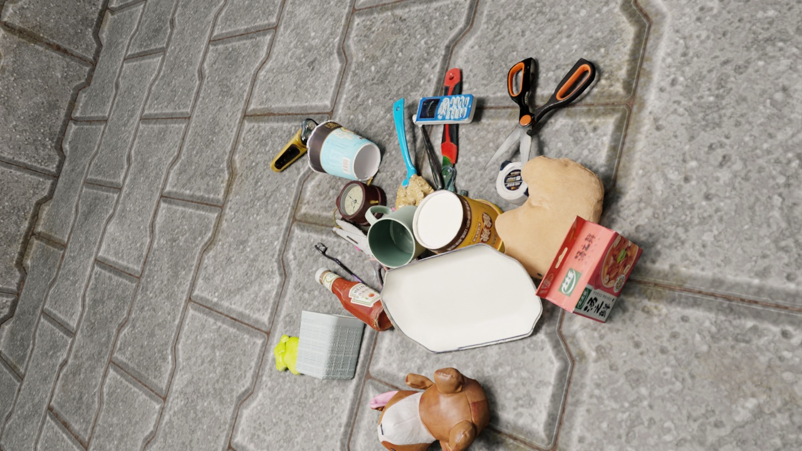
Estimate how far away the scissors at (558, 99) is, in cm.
90.1
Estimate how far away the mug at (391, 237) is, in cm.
94.5
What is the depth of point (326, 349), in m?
0.99
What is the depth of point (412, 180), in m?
1.02
